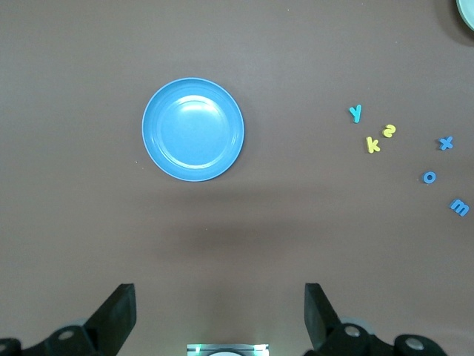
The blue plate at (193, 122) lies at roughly 0.567 m from the camera.
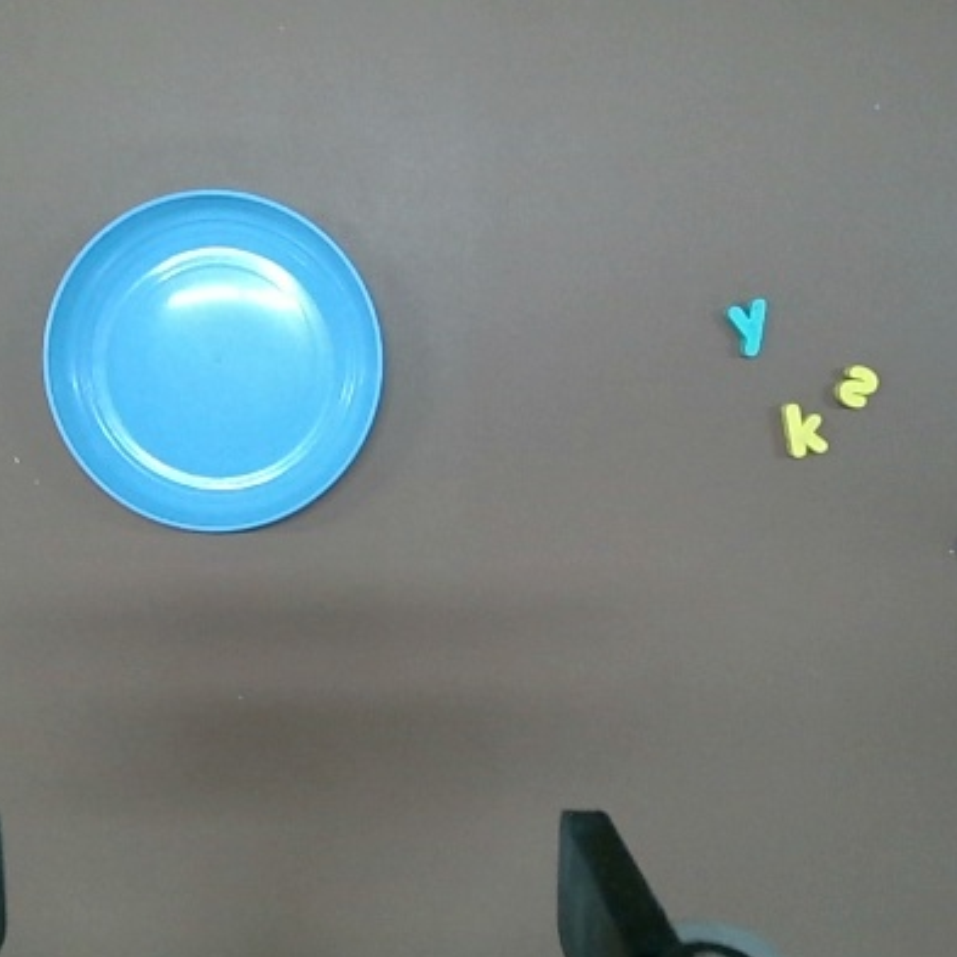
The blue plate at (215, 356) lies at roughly 0.566 m from the camera.
